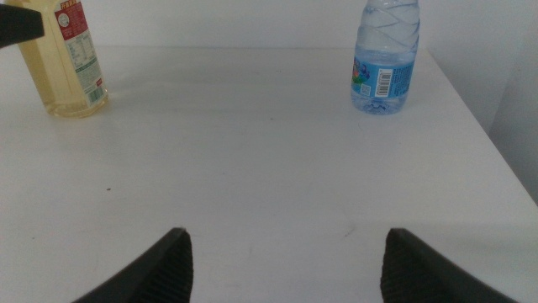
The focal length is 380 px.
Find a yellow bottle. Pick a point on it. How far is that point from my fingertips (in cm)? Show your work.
Where the fingertips would meet: at (289, 252), depth ≈ 11.9 cm
Yellow bottle: at (65, 63), depth ≈ 40.6 cm
Ahead = object depth − fingertip depth = 40.6 − 11.9 = 28.7 cm
Right of the fingertips ≈ -22.2 cm
Down from the fingertips ≈ -12.4 cm
Total distance = √(ahead² + right² + down²) = √(28.7² + (-22.2)² + (-12.4)²) = 38.3 cm
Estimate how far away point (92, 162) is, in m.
0.376
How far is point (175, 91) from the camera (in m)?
0.499
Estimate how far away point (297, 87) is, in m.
0.504
